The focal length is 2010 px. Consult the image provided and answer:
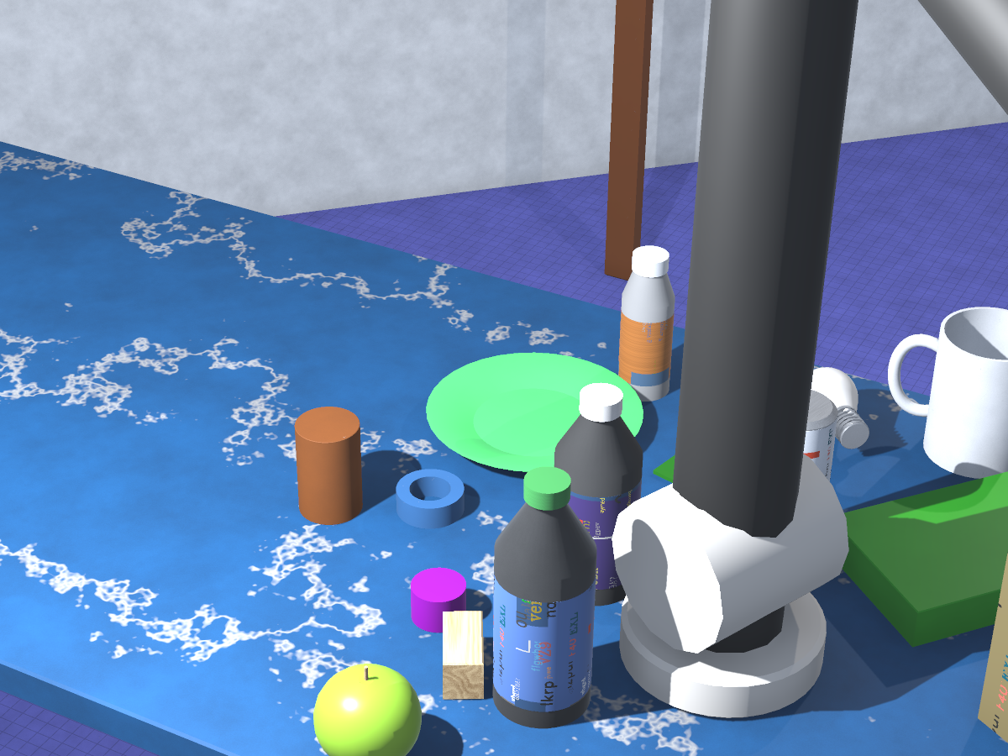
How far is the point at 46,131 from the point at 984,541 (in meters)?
2.52

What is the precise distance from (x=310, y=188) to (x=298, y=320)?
82.31 inches

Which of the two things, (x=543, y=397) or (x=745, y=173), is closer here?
(x=745, y=173)

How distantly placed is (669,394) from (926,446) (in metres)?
0.22

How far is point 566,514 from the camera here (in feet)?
4.22

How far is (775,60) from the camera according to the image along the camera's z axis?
1.13 m

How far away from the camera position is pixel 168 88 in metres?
3.66

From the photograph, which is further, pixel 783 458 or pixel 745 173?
pixel 783 458

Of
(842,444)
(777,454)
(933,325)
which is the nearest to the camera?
(777,454)

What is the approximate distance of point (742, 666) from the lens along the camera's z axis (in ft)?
4.43

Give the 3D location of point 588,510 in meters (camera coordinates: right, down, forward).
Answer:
(0.059, 0.093, 1.414)

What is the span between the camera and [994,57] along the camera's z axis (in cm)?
90.1

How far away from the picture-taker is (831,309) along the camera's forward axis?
3586 mm

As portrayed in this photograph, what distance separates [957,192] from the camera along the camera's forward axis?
3976 millimetres

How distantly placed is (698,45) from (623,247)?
0.54 meters

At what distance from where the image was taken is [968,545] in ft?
4.83

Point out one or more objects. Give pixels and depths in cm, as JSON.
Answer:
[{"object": "bottle", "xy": [647, 324], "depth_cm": 164.9}, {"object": "block", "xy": [463, 655], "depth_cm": 136.1}]

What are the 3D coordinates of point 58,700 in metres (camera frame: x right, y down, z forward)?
(-0.308, 0.223, 1.390)
